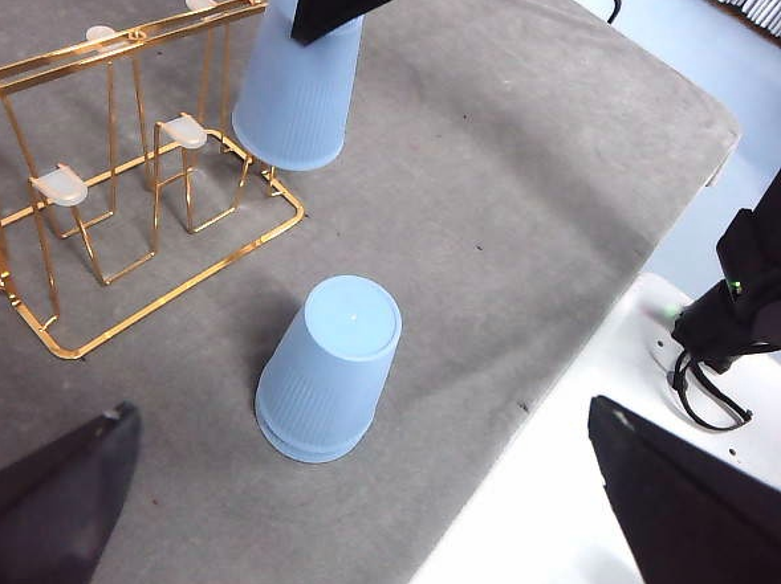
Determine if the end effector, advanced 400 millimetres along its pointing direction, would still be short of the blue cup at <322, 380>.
no

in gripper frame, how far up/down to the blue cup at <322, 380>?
down by 107 millimetres

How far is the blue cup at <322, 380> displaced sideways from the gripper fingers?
left by 26 millimetres

